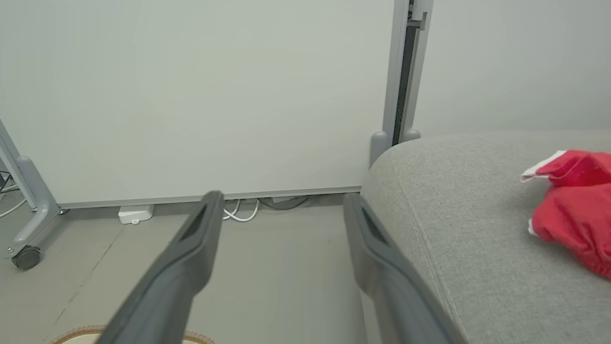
The spot at pixel 142,91 appears at a camera distance of 27.2 inches.
Of the spot at pixel 550,134 and the spot at pixel 235,335, the one in front from the camera's view is the spot at pixel 550,134.
The distance from the seat at 488,263 to the red clothing at 601,219 is 3.4 inches.
The image puts the red clothing at 601,219 at a depth of 9.1 inches.
From the viewpoint of this photo, the seat at 488,263 is 10.5 inches away.
Seen from the camera, the spot at pixel 449,233 lies at a depth of 12.1 inches.
From the camera's viewpoint, the farther of the spot at pixel 164,5 and the spot at pixel 430,318 is the spot at pixel 164,5.
Measured in 3D, the distance from the spot at pixel 142,91 to the spot at pixel 449,233 is 27.4 inches.
